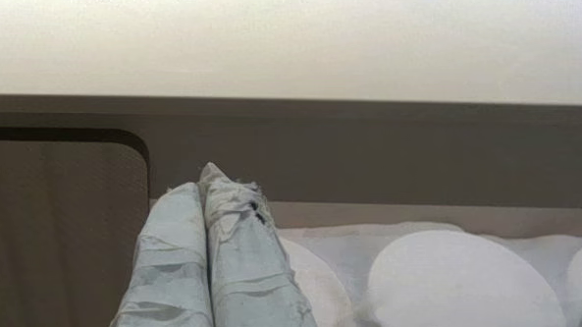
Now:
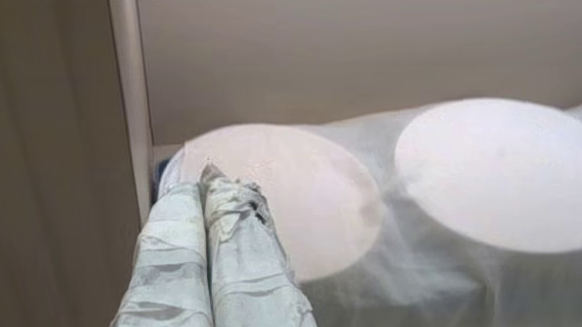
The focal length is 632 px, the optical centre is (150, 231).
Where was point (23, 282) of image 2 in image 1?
out of view
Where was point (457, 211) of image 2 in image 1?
out of view
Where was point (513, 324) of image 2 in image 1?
out of view
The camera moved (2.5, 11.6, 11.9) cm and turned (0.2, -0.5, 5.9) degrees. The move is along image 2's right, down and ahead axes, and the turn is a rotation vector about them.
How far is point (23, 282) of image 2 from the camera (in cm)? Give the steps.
Same point in image 1: out of view, so can't triangulate
Depth by eye: about 53.7 cm
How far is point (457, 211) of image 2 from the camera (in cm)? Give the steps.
Same point in image 1: out of view, so can't triangulate
Depth by eye: about 61.4 cm
